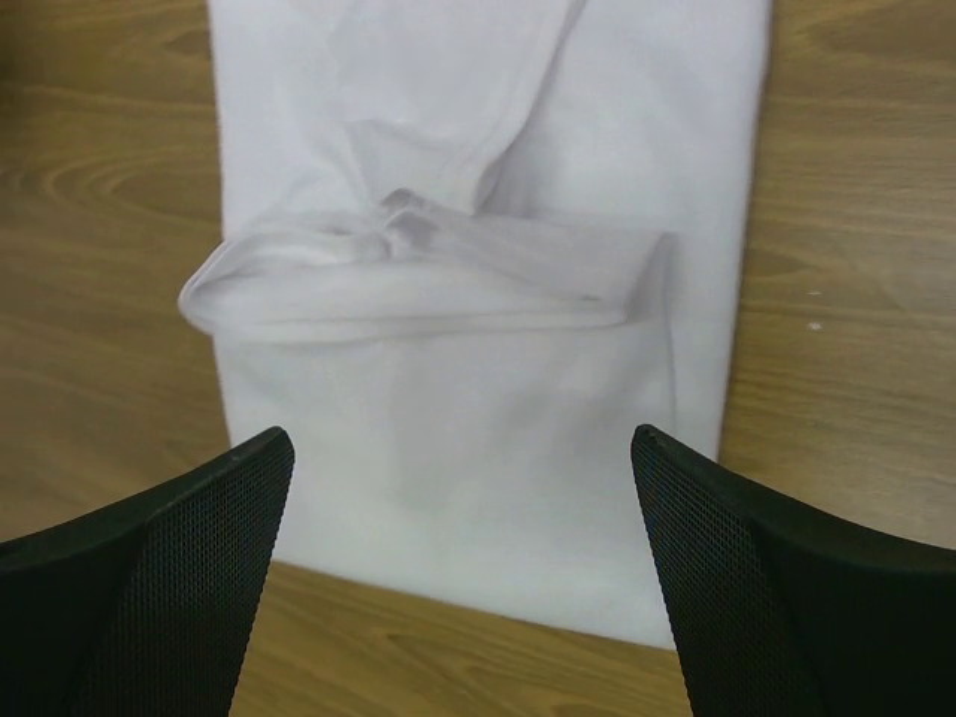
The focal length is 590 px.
tcp to the white cloth @ 459,366 along the approach axis, how far
Measure in centimeters. Just the number. Answer: 8.2
